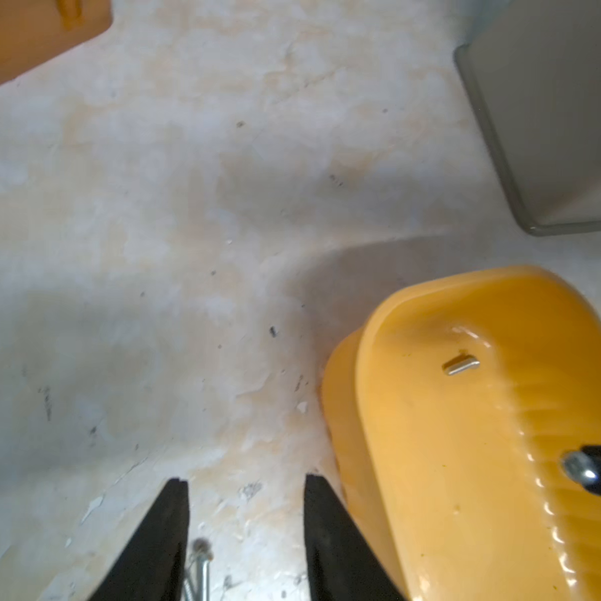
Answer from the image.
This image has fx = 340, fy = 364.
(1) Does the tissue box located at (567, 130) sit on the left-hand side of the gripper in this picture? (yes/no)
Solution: no
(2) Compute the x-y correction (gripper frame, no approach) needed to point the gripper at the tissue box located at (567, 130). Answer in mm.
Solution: Go 234mm to the right and 80mm up.
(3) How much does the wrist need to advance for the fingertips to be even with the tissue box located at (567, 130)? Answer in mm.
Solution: I'd say 218mm.
